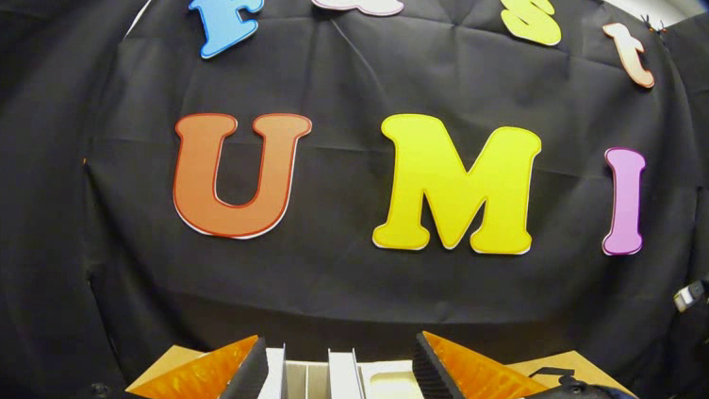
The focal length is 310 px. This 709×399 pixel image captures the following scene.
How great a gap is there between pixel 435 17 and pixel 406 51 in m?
0.168

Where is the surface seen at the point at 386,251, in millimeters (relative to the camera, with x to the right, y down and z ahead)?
(62, 113, 567)

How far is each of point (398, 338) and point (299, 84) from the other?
644mm

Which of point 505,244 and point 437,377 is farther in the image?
point 505,244

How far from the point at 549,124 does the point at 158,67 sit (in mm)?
960

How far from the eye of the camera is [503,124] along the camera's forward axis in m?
0.567

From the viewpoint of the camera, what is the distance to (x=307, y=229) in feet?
1.827

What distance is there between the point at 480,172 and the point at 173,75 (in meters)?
0.747

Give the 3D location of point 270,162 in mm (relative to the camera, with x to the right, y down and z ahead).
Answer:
(-161, -81, 553)

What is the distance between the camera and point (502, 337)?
57.9 centimetres

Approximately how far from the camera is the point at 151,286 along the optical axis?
0.551m

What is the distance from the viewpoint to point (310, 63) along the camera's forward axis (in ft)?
1.900

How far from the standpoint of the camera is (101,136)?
1.776 ft

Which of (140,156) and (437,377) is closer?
(437,377)

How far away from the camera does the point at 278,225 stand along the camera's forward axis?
1.815ft

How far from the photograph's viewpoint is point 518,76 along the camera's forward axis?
0.571m

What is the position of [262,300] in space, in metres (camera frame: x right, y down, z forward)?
(-0.189, 0.234, 0.561)

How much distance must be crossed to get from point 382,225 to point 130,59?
2.717 ft

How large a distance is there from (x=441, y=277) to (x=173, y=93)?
2.505 feet

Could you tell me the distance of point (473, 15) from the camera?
59.6cm

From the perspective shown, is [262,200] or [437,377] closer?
[437,377]
